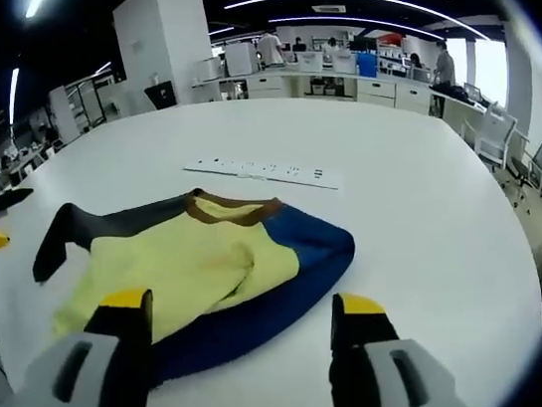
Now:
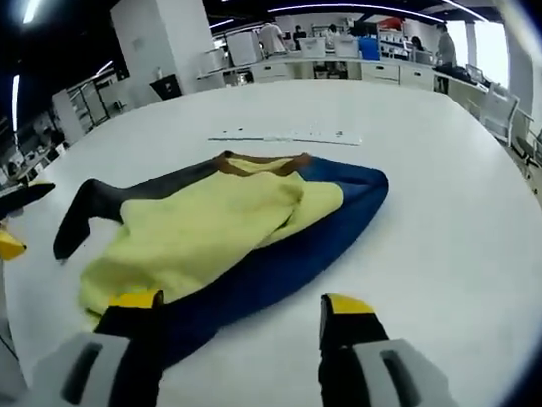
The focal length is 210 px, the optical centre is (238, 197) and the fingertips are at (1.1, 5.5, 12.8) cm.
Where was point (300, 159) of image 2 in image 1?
[270, 205]
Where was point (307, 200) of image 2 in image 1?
[260, 266]
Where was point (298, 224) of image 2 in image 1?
[248, 293]
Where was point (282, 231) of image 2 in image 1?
[231, 299]
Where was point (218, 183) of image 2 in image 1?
[183, 227]
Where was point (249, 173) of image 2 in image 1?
[213, 219]
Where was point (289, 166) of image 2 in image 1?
[256, 214]
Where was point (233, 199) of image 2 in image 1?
[191, 251]
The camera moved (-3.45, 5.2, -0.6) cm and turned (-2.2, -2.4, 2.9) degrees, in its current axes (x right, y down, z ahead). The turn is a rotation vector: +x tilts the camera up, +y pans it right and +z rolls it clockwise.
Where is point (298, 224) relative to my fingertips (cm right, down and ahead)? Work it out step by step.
Same point in image 1: (248, 293)
Lens distortion: too large to triangulate
Depth ≈ 16.8 cm
Right of the camera ≈ 5.0 cm
Down from the camera ≈ 2.3 cm
From the fingertips = (right, down, depth) − fingertips = (5.0, 2.3, 16.8) − (1.1, 5.5, 12.8) = (3.9, -3.2, 4.0) cm
Between the fingers? no
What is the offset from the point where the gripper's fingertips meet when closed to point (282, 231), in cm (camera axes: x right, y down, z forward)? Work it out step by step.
Same point in image 1: (231, 299)
Lens distortion: too large to triangulate
Depth ≈ 16.5 cm
Right of the camera ≈ 3.6 cm
Down from the camera ≈ 2.8 cm
From the fingertips = (right, down, depth) − fingertips = (3.6, 2.8, 16.5) − (1.1, 5.5, 12.8) = (2.5, -2.7, 3.7) cm
Between the fingers? no
